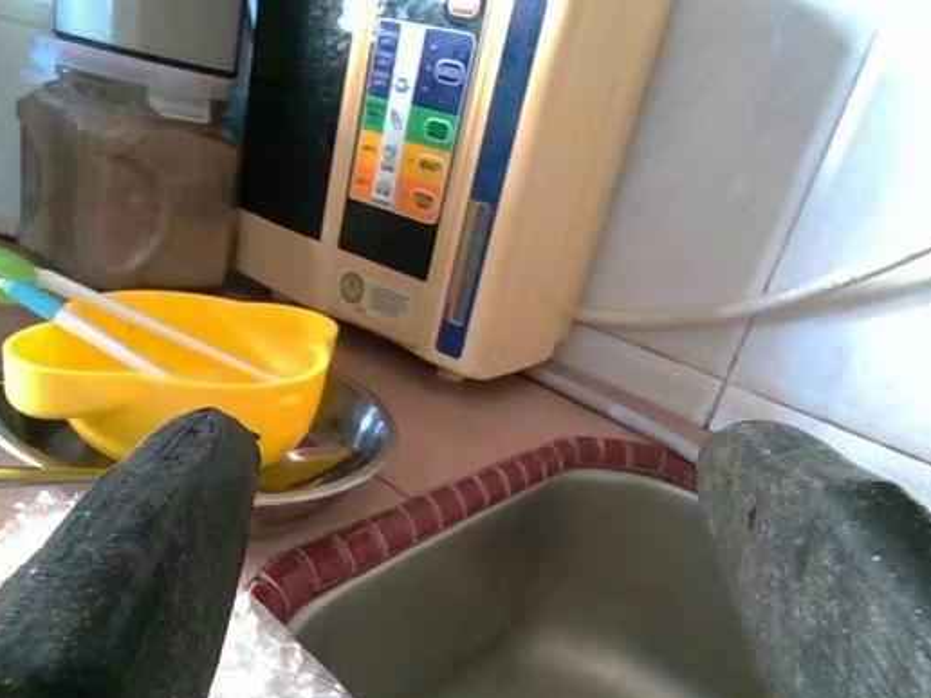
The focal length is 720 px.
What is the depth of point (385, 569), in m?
0.301
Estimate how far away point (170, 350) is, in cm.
30.7
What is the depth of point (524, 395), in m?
0.481
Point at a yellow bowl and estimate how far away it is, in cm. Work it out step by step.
Position in the image: (56, 377)
Endpoints: (5, 370), (324, 381)
Size in the image = √((324 − 5)² + (381 − 370)²) = 319 px
True size ≈ 11.1 cm
Depth = focal length × true size ÷ size in the image = 720 × 11.1 ÷ 319 = 25.1 cm
